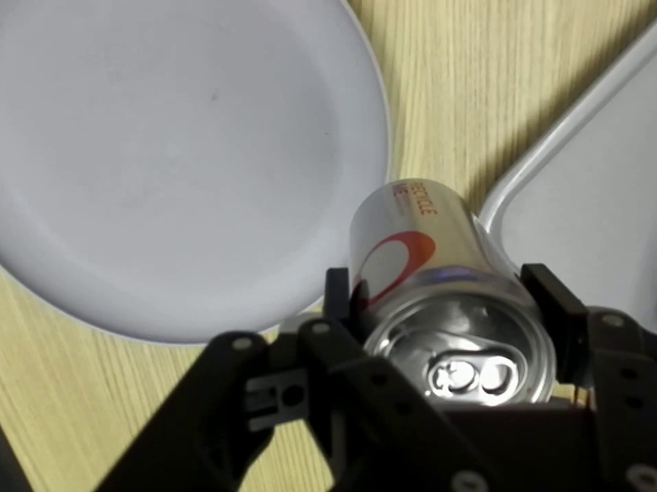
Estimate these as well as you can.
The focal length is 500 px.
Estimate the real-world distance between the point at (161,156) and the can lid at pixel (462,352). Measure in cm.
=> 23.4 cm.
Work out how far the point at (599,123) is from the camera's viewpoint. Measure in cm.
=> 29.1 cm.
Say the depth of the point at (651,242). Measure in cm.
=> 32.0 cm.
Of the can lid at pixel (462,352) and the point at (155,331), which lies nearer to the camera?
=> The can lid at pixel (462,352).
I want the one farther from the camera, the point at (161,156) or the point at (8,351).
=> The point at (8,351).
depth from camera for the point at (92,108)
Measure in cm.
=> 29.5 cm.
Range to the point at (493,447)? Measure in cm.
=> 8.7 cm.
